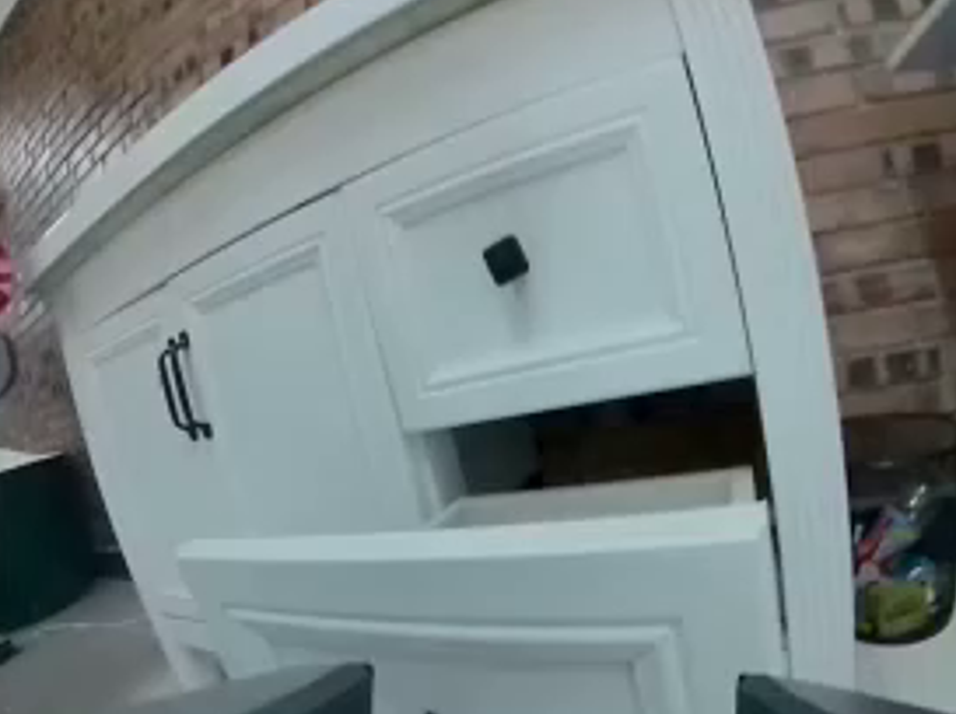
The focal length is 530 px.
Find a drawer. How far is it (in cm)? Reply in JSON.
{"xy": [548, 257], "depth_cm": 36.7}
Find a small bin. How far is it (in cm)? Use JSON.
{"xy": [898, 593], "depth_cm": 55.3}
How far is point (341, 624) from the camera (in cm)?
20.8
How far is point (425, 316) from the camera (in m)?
0.414
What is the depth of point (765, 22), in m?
0.629
